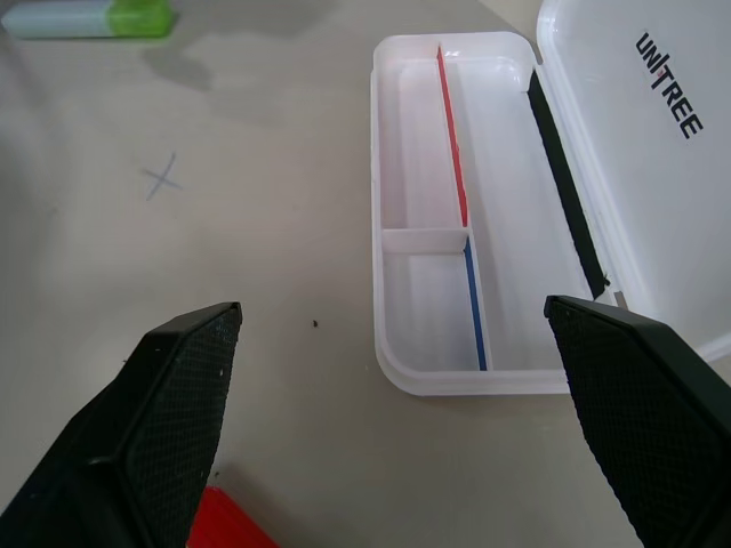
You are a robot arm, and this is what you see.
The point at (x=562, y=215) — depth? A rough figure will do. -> The camera is 0.19 m from the point at (x=562, y=215).
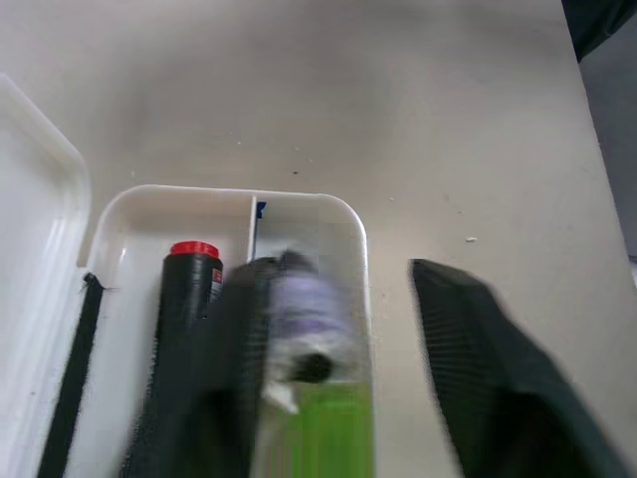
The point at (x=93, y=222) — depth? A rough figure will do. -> The camera is 0.14 m from the point at (x=93, y=222).
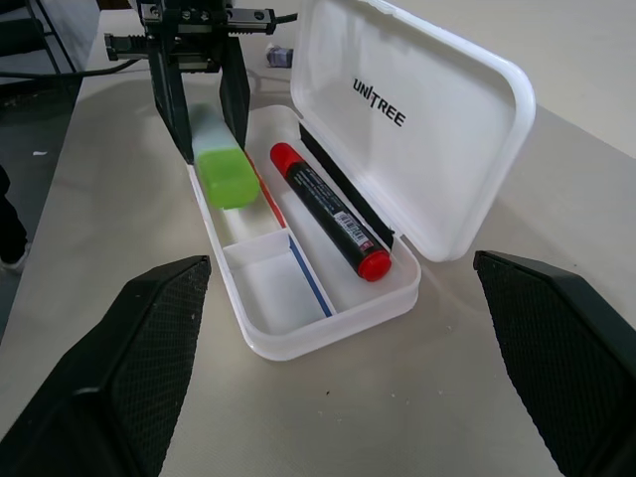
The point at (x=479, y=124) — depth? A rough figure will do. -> The camera is 0.13 m from the point at (x=479, y=124).
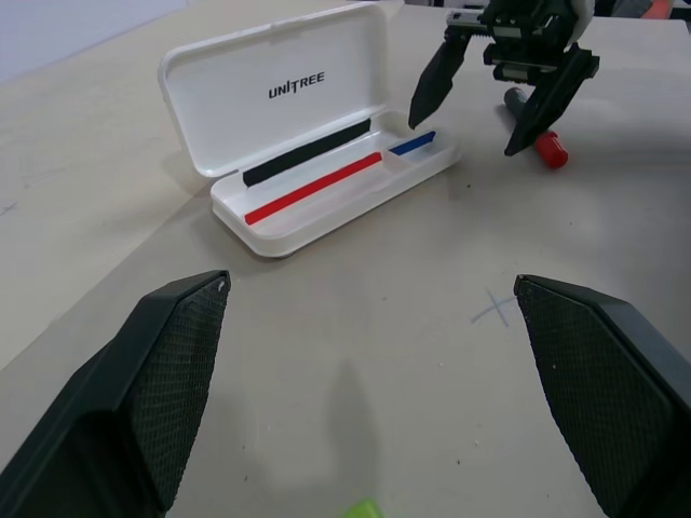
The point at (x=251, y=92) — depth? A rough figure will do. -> The camera is 0.30 m from the point at (x=251, y=92).
